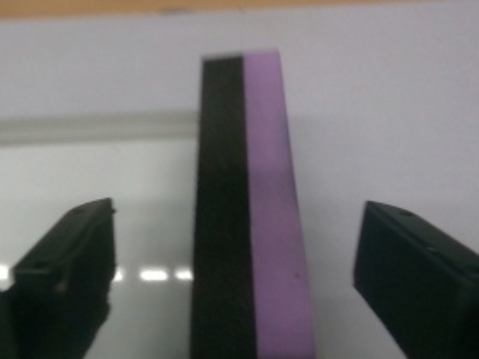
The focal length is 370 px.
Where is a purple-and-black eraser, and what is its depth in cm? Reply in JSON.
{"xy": [251, 232], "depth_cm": 9.7}
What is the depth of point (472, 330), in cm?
6.5
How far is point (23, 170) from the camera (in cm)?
17.5
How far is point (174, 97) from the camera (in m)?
0.207
